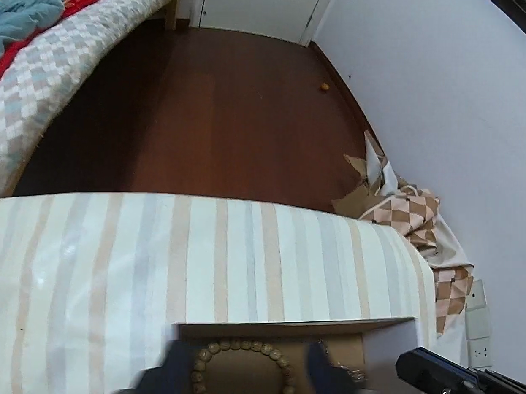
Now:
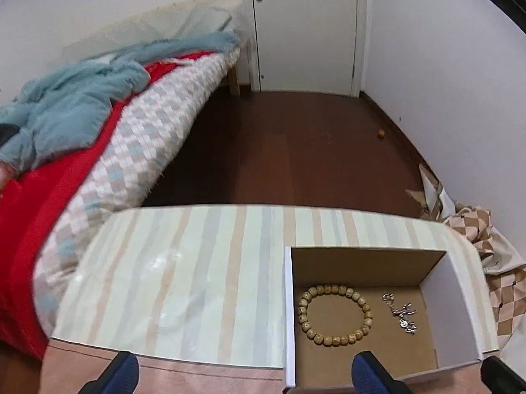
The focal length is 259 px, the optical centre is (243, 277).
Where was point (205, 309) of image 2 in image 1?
[68, 369]
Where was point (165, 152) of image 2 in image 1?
[50, 104]
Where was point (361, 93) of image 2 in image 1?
[311, 43]
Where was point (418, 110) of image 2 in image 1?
[373, 72]
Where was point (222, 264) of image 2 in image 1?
[83, 298]
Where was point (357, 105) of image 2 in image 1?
[304, 54]
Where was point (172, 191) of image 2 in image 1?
[76, 138]
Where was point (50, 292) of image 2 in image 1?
out of view
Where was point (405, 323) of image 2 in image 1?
hidden
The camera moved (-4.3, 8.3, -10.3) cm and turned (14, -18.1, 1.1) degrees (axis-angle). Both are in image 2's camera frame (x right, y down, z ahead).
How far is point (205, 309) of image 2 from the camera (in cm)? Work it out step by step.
In image 1: (68, 369)
Lens distortion: too large to triangulate
Estimated depth ≈ 27.8 cm
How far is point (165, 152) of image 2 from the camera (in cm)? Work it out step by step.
In image 1: (50, 104)
Lens distortion: too large to triangulate
Estimated depth ≈ 51.9 cm
